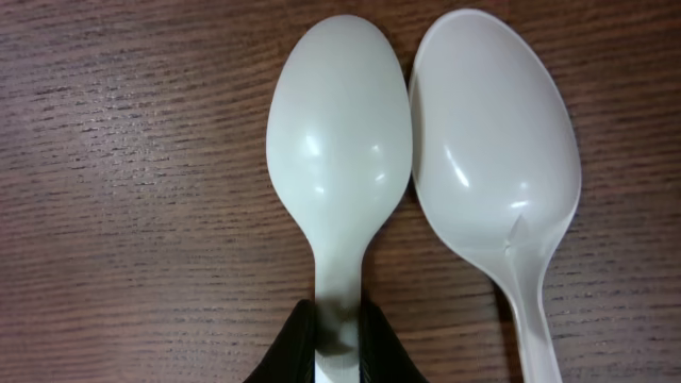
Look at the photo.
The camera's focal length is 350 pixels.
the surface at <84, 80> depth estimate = 8.8 centimeters
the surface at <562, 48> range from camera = 7.8 centimeters
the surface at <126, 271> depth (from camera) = 10.1 centimeters
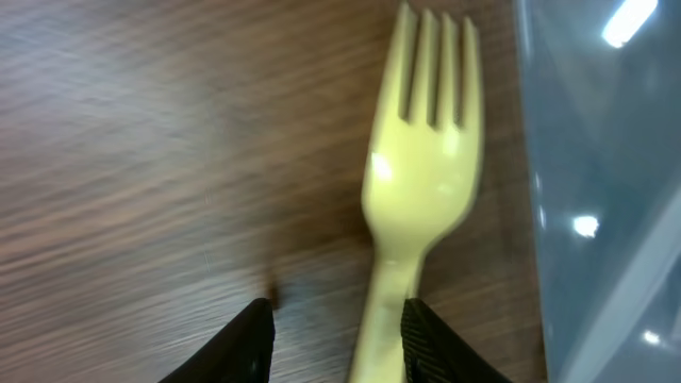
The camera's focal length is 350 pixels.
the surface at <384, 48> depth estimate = 7.8 centimeters
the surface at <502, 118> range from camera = 8.5 centimeters
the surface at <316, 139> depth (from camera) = 8.4 centimeters
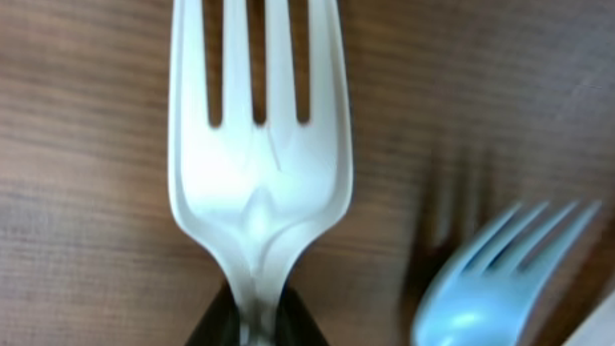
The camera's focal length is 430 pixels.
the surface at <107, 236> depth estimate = 8.3 centimeters
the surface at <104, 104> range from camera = 7.2 centimeters
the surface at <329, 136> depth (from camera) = 8.0 centimeters
